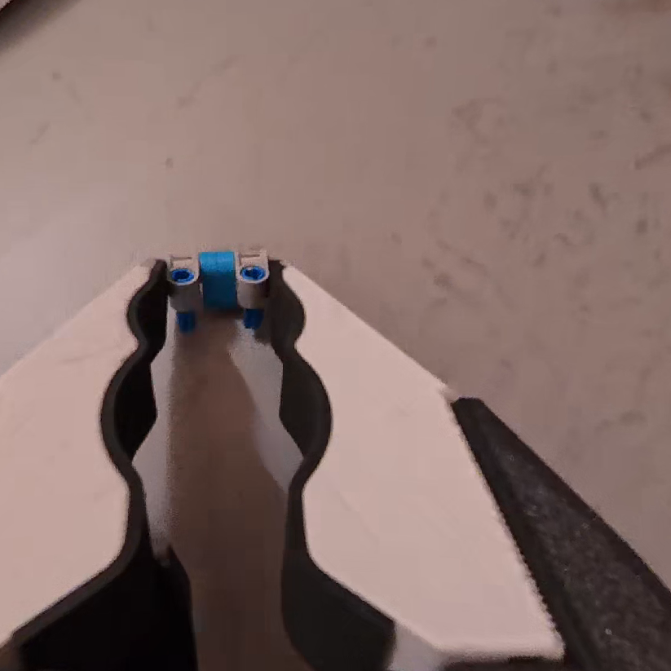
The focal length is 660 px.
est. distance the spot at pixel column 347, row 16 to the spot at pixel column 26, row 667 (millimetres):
182
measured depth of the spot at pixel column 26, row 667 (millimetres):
59
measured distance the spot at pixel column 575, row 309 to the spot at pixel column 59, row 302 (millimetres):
127
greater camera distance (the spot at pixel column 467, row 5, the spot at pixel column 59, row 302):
spot at pixel column 467, row 5
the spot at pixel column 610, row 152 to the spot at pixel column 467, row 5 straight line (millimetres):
58
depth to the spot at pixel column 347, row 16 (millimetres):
190
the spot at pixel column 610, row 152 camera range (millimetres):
181
